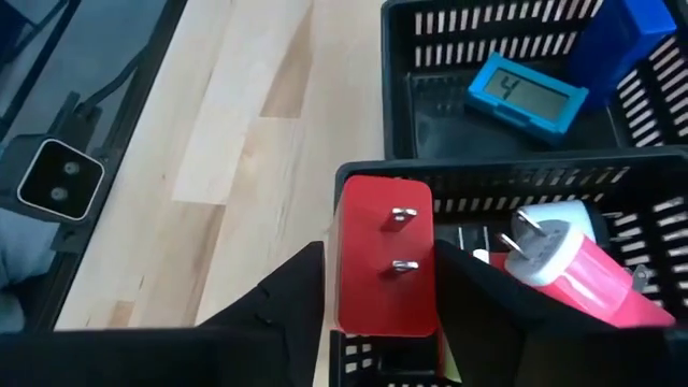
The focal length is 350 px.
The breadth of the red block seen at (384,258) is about 3 centimeters.
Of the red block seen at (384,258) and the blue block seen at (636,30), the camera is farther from the blue block.
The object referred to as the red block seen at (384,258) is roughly 5 centimeters long.
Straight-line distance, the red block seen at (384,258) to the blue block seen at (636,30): 17 centimeters.
